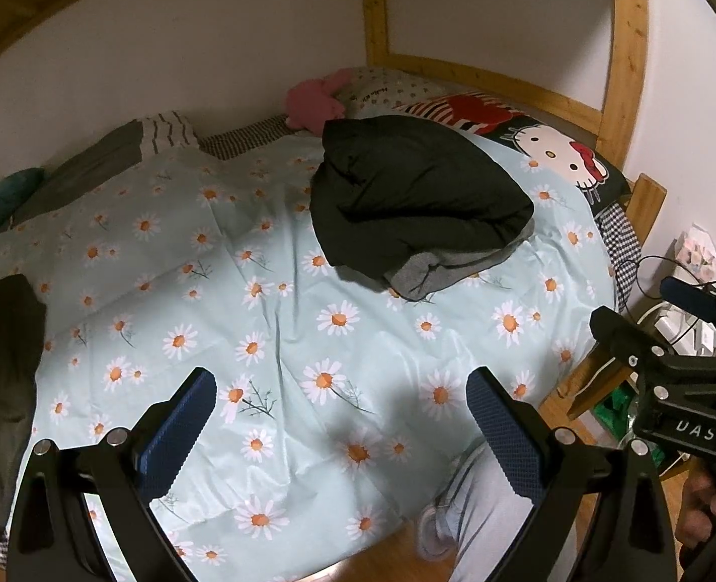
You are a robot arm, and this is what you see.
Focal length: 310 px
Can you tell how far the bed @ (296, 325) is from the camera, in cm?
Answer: 40.5 centimetres
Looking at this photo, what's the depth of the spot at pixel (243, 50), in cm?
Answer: 91.8 centimetres
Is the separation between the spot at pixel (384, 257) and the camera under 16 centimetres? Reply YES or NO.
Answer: NO
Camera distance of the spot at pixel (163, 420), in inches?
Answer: 2.8 inches
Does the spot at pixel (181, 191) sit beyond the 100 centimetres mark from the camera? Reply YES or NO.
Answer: NO
